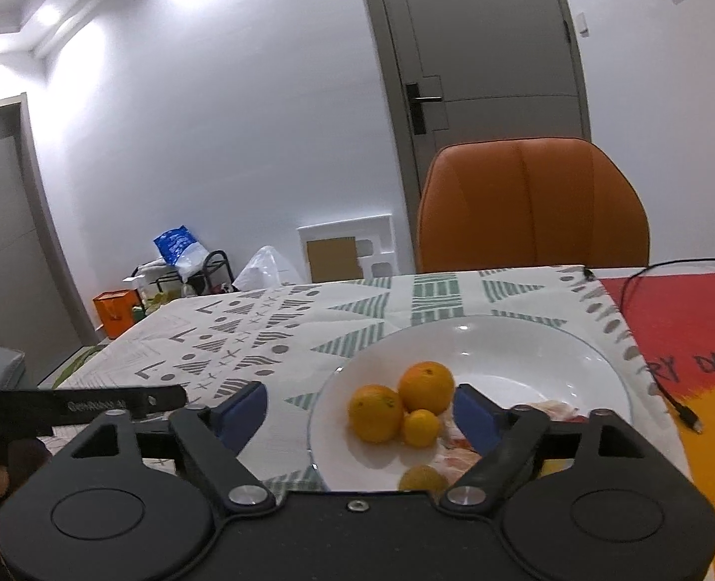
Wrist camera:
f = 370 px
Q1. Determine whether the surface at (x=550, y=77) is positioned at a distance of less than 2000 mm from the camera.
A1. yep

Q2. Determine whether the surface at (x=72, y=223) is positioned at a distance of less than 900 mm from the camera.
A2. nope

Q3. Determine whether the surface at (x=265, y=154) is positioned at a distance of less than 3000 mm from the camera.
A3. yep

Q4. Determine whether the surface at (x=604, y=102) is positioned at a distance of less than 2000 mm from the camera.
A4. yep

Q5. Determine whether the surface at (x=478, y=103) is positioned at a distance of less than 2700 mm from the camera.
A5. yep

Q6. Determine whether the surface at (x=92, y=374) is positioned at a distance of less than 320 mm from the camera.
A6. nope

